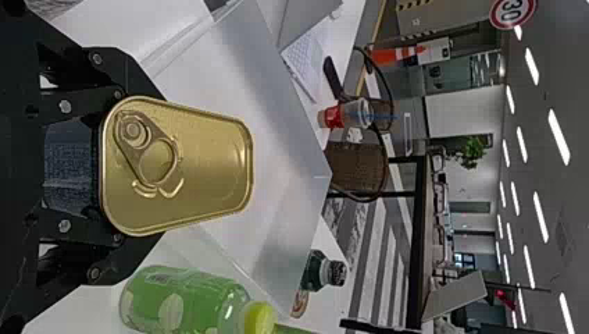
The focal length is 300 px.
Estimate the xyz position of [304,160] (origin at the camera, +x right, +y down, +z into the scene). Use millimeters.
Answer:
(18, -9, 539)

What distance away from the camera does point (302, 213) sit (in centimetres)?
50.4

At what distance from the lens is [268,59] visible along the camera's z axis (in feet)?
1.343

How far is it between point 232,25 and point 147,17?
11.2 cm

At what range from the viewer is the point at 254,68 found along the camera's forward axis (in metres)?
0.415

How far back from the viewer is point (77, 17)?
24.3 centimetres

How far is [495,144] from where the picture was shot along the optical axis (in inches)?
292.07

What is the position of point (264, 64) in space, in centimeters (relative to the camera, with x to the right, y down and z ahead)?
(-4.2, -14.0, 41.5)

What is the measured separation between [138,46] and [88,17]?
0.045m

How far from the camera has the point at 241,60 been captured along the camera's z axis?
40.2 centimetres

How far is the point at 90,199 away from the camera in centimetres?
10.9

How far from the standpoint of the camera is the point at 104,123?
0.359ft

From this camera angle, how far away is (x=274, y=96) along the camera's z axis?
1.468ft

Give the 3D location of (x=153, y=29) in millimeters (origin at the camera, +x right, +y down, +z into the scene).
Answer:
(-141, -136, 298)
